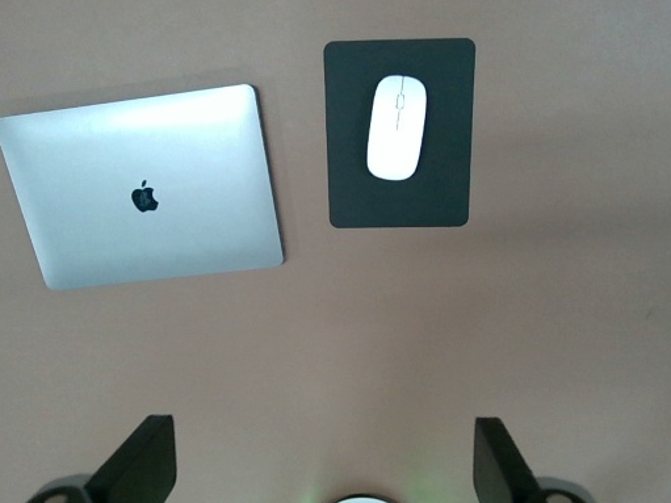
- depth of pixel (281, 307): 65 centimetres
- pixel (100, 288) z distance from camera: 65 centimetres
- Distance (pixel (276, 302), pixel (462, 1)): 41 centimetres
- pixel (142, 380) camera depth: 69 centimetres
